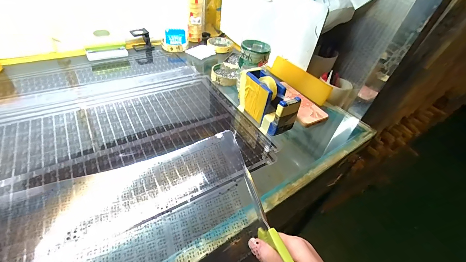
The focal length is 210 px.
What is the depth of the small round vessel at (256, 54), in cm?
47.4
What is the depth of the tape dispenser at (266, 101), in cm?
42.9
